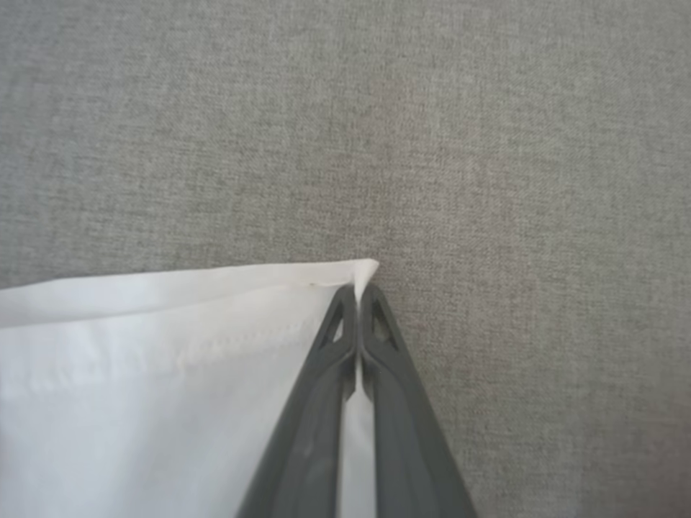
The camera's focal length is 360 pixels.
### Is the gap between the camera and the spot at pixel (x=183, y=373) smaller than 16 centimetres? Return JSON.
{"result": true}

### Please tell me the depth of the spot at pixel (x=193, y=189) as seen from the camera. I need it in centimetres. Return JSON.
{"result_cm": 10.9}

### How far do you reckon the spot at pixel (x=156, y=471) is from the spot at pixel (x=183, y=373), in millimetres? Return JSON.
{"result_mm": 26}

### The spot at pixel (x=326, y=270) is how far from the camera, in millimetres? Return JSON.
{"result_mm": 104}

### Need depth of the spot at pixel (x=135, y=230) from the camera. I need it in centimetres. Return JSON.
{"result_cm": 10.8}

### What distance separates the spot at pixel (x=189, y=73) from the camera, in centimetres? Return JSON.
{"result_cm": 11.5}

